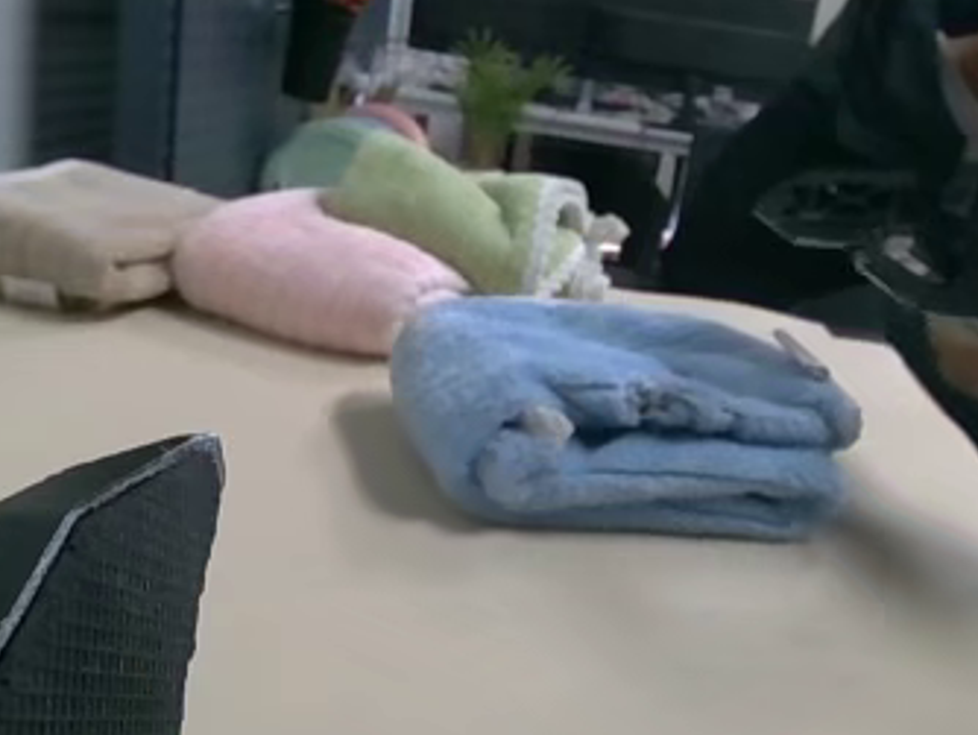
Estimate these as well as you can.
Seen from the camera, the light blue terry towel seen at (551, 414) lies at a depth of 36 centimeters.
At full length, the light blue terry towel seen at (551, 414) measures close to 16 centimeters.
